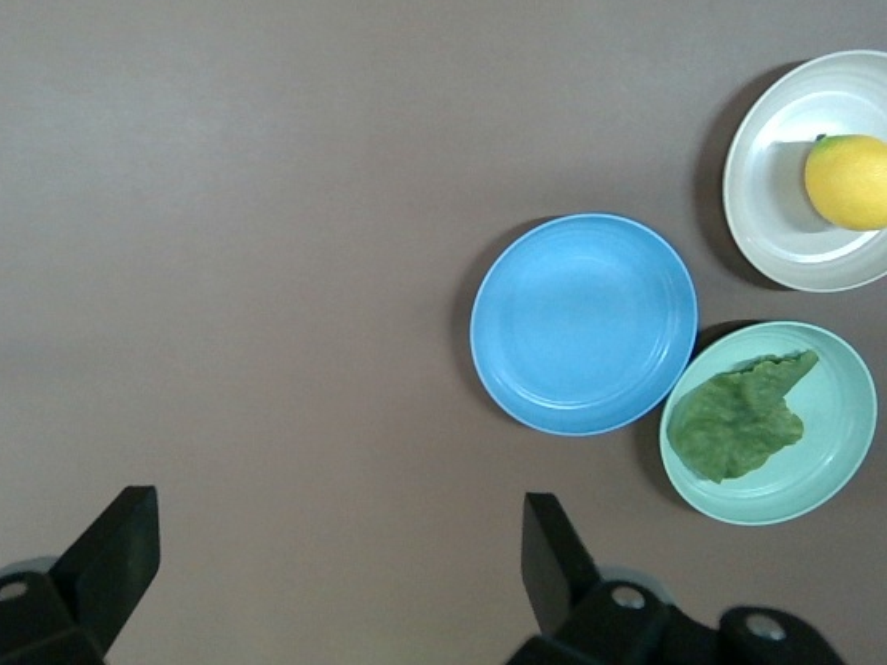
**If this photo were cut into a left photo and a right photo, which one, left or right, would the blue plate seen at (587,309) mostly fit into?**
right

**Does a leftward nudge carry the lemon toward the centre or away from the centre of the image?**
toward the centre

